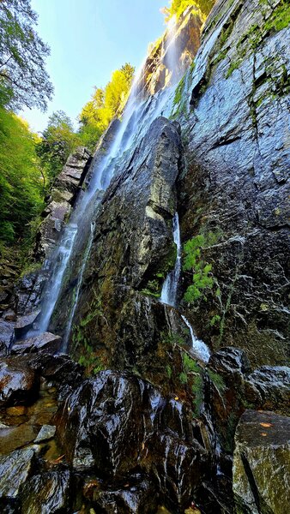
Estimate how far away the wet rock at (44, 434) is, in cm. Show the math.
Edges: (49, 424), (39, 443)
Real size ≈ 35.4 cm
Size in pixels = sqrt((49 - 39)^2 + (443 - 424)^2) = 21 px
Focal length ≈ 220 px
Distance from the camera = focal length * real size / size in pixels = 220 * 35.4 / 21 = 370.9 cm
